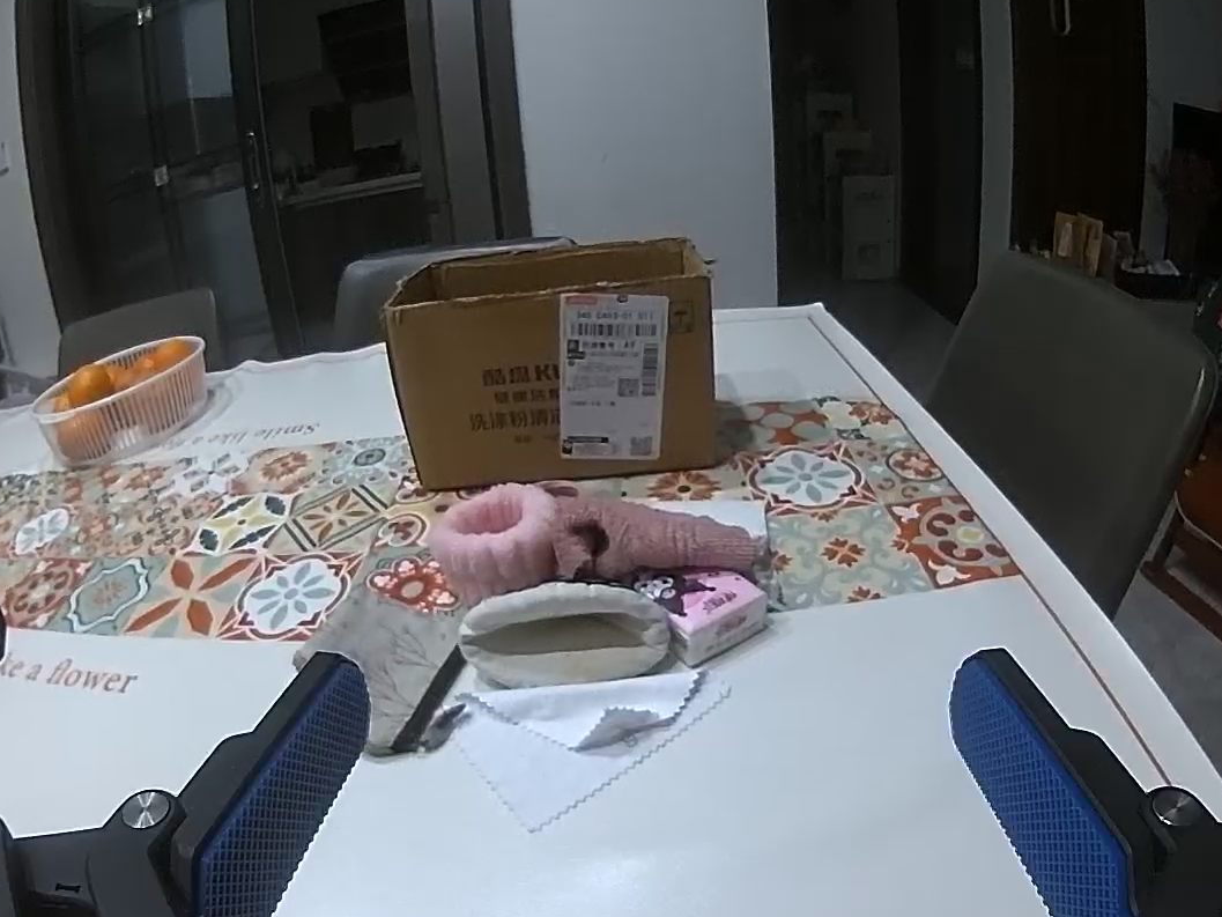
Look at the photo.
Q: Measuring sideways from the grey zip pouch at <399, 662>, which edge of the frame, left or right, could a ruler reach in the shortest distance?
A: Left.
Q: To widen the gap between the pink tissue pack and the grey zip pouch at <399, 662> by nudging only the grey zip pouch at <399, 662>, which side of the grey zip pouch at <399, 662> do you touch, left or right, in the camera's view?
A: Right.
